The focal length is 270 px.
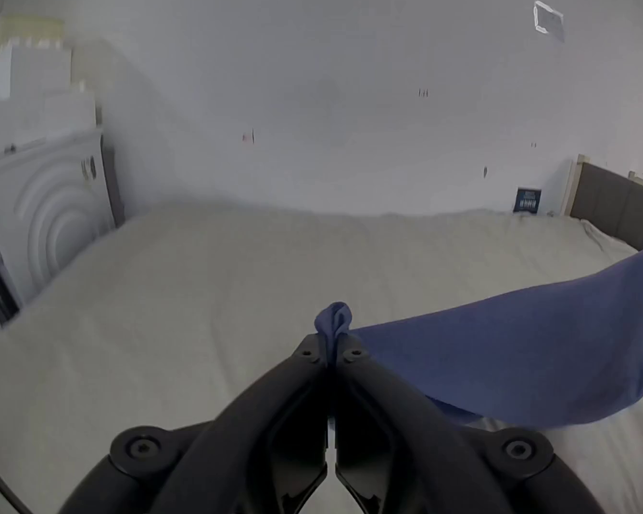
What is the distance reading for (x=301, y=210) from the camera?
40.93 inches

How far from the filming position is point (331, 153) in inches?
36.91

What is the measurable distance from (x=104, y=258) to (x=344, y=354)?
0.787 metres

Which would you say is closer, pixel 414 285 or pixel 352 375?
pixel 352 375

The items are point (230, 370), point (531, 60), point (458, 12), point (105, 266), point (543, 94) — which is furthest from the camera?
point (543, 94)

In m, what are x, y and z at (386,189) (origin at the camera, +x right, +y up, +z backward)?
(0.254, 0.258, -1.013)

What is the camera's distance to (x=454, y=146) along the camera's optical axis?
93.4 cm

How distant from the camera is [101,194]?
0.809 metres

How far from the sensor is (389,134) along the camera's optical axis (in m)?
0.907

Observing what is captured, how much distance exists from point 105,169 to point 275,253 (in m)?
0.917

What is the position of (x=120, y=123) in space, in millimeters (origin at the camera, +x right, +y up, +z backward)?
(-830, 507, -823)

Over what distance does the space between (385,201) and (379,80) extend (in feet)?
1.524

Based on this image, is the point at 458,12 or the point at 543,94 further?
the point at 543,94

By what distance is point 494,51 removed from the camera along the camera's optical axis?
724mm

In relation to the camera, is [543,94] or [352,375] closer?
[352,375]

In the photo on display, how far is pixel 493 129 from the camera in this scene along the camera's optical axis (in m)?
0.898

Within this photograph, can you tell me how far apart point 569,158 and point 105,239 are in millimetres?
2028

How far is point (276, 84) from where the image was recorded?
2.637 feet

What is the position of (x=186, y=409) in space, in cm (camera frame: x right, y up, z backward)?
(-19.0, -22.3, -32.6)

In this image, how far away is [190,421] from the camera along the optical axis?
0.311 meters

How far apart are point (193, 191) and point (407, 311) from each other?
35.26 inches

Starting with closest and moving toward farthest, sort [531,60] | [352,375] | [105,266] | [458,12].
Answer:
[352,375]
[105,266]
[458,12]
[531,60]

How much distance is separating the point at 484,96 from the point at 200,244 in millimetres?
1160
